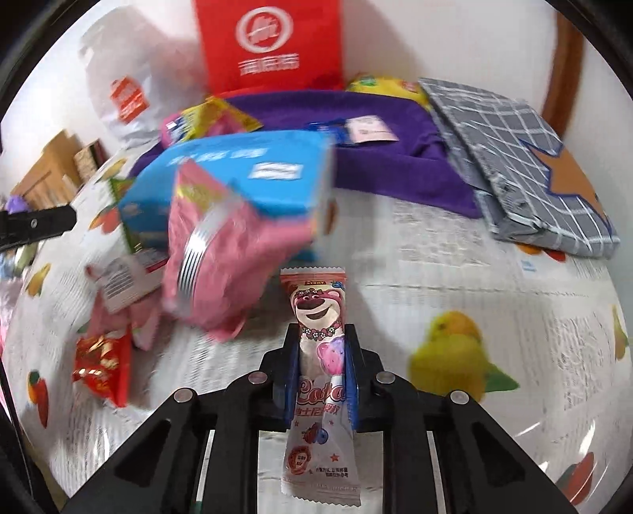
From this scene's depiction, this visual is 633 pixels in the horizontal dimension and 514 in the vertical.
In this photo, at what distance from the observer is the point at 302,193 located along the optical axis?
0.387 ft

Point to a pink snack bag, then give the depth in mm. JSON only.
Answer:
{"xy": [222, 257], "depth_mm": 96}

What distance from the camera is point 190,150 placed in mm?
151

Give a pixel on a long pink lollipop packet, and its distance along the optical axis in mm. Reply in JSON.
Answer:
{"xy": [317, 312], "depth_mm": 113}

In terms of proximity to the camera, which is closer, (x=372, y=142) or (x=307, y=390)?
(x=307, y=390)

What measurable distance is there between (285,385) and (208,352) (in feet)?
0.25

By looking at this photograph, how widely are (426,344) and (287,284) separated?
8.6cm

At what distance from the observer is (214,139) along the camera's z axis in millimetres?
156

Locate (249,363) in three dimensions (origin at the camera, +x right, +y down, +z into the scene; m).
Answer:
(-0.040, 0.052, 0.124)

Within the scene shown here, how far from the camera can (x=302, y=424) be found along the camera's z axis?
0.08 meters

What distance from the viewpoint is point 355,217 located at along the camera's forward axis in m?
0.18

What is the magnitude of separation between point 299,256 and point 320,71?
0.31 m

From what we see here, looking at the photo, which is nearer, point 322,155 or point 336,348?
point 336,348

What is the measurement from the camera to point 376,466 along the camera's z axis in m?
0.09

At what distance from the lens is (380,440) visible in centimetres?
9.4

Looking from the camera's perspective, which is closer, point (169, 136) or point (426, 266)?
point (426, 266)

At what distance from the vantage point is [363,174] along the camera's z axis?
0.19 metres

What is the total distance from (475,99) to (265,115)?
1.141ft

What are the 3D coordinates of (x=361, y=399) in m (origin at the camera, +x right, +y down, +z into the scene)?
(0.013, 0.042, 0.070)
